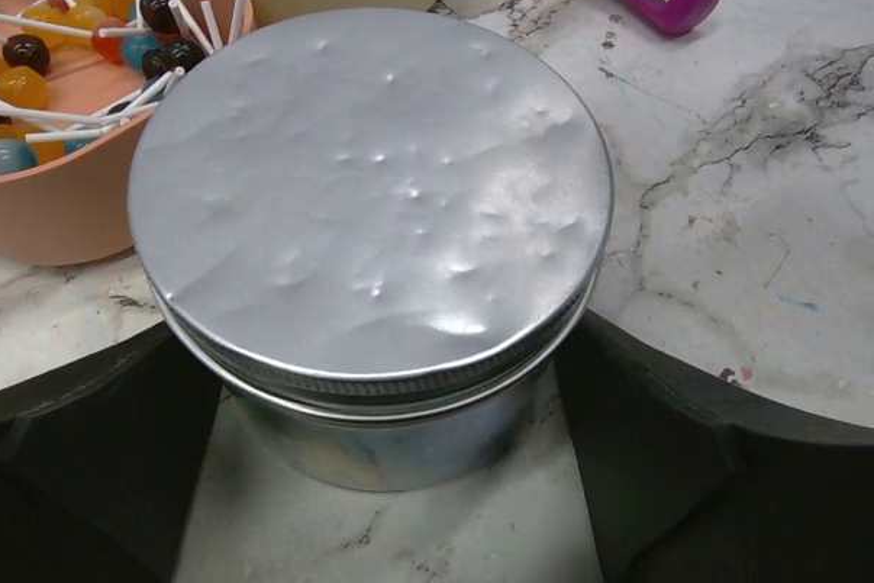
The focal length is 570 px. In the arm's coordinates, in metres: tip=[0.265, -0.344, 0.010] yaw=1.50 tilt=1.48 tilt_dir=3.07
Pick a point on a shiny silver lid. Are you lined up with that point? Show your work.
Shiny silver lid: at (373, 190)
Going straight down, the gripper lands at: (389, 313)
Error right in the image ~ 0.001 m
Error up in the image ~ -0.011 m (measured in the arm's xy plane; from this camera angle, the point appears above the landing spot)
Image right, in the arm's axes = (cos(yaw), sin(yaw)) = (cos(1.50), sin(1.50)) = (0.071, 0.997)
Image up, in the arm's axes = (-sin(yaw), cos(yaw)) = (-0.997, 0.071)
Move = error right * image right + error up * image up = 0.001 * (0.071, 0.997) + (-0.011) * (-0.997, 0.071) = (0.011, 0.000) m
New position = tip + move = (0.265, -0.344) + (0.011, 0.000) = (0.276, -0.344) m
Distance to move = sqrt(0.011**2 + 0.000**2) = 0.011 m
Lined up (within 0.02 m)? 0.011 < 0.02, so yes
